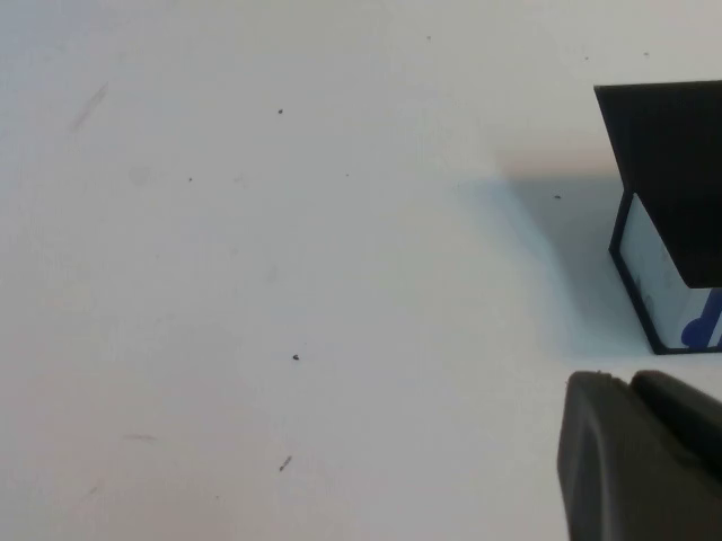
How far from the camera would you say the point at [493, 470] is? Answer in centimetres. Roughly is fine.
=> The camera is 28 cm from the point at [493, 470].
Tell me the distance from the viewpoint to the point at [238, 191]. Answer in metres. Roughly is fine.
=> It's about 0.43 m away.
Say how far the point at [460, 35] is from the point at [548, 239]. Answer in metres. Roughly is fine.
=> Around 0.26 m, point to point.
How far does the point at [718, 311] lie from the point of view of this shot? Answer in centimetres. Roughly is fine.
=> It's roughly 28 cm from the lens.
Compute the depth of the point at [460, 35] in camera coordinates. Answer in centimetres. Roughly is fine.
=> The camera is 56 cm from the point at [460, 35].
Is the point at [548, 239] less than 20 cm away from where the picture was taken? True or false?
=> false
